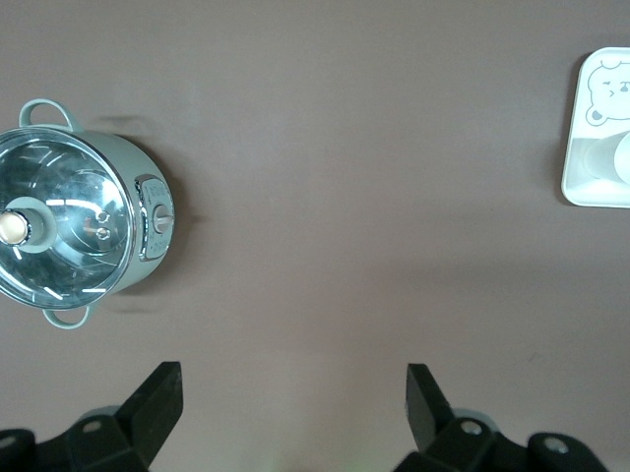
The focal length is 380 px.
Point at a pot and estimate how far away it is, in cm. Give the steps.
Pixel: (89, 211)
Edge pixels: (15, 299), (119, 138)
Size in the image = sqrt((119 - 15)^2 + (299 - 138)^2) = 192 px
True size ≈ 26.2 cm
Depth = focal length * true size / size in the image = 380 * 26.2 / 192 = 51.9 cm
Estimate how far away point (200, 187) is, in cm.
61.0
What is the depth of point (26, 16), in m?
0.580
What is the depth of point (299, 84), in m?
0.572
